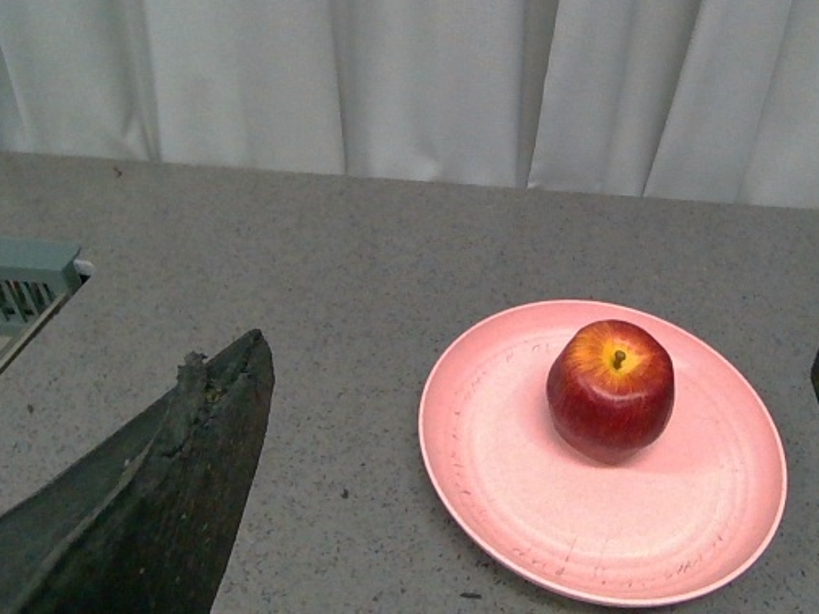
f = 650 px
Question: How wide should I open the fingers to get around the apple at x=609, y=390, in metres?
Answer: Probably around 0.075 m.

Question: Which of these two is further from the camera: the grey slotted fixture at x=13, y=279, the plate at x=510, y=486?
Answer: It would be the grey slotted fixture.

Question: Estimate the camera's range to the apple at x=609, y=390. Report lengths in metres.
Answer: Its depth is about 0.379 m.

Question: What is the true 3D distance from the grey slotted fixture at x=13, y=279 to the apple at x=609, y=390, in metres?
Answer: Estimated: 0.528 m.

